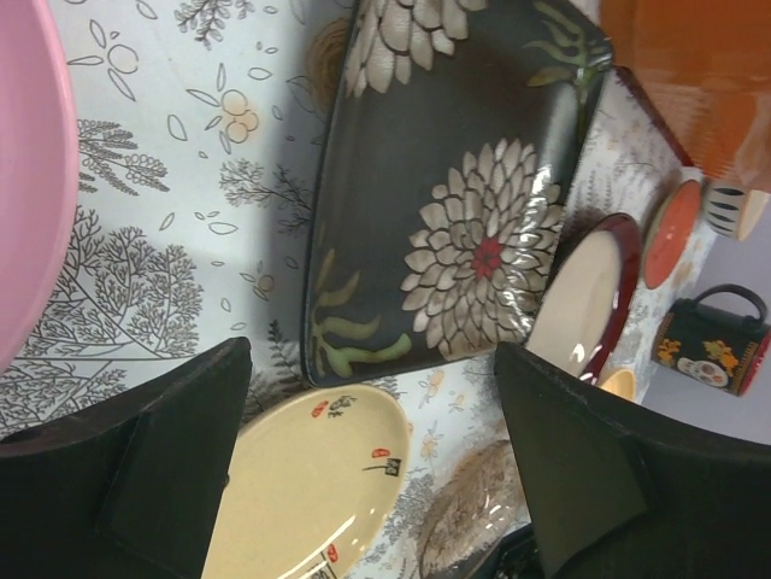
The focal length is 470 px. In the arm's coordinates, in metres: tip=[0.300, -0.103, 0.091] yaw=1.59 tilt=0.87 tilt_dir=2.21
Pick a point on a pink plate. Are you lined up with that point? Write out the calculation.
Pink plate: at (39, 129)
Going straight down, the gripper lands at: (254, 286)
Gap right in the picture: about -0.065 m
Gap up in the picture: about 0.067 m
Picture right, in the arm's axes = (cos(yaw), sin(yaw)) = (cos(1.59), sin(1.59)) = (-0.019, 1.000)
Picture up, in the arm's axes = (-sin(yaw), cos(yaw)) = (-1.000, -0.019)
Move = gap right * picture right + gap up * picture up = -0.065 * (-0.019, 1.000) + 0.067 * (-1.000, -0.019) = (-0.066, -0.066) m
Goal = tip + move = (0.300, -0.103) + (-0.066, -0.066) = (0.234, -0.169) m
Distance to move = sqrt((-0.066)^2 + (-0.066)^2) = 0.093 m
Lined up (within 0.02 m)? 0.093 >= 0.02, so no
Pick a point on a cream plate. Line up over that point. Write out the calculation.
Cream plate: at (319, 465)
Going straight down, the gripper lands at: (254, 286)
Gap right in the picture: about 0.027 m
Gap up in the picture: about -0.114 m
Picture right, in the arm's axes = (cos(yaw), sin(yaw)) = (cos(1.59), sin(1.59)) = (-0.019, 1.000)
Picture up, in the arm's axes = (-sin(yaw), cos(yaw)) = (-1.000, -0.019)
Move = gap right * picture right + gap up * picture up = 0.027 * (-0.019, 1.000) + (-0.114) * (-1.000, -0.019) = (0.113, 0.029) m
Goal = tip + move = (0.300, -0.103) + (0.113, 0.029) = (0.413, -0.074) m
Distance to move = sqrt(0.113^2 + 0.029^2) = 0.117 m
Lined up before moving (within 0.02 m)? 0.117 >= 0.02, so no
